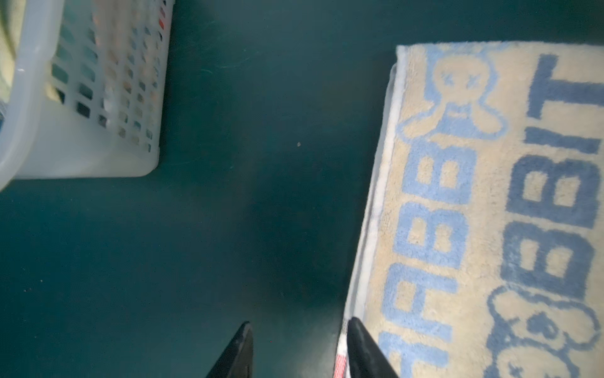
Q1. Where does the towel near (477, 293) sit laterally compared with the fingertips?
[A] right 4.6 inches
[B] left 4.6 inches
A1. A

Q2. Where does the white basket near (80, 128) sit laterally compared with the fingertips?
[A] left 4.8 inches
[B] right 4.8 inches
A2. A

Q3. Looking through the wrist camera, do I go up or down to face the white basket near (80, 128) head-on?
[A] up
[B] down
A3. A

Q4. Would the gripper still be short of the towel near (477, 293) after advancing 1.8 inches in the direction it points?
[A] No
[B] Yes
A4. A

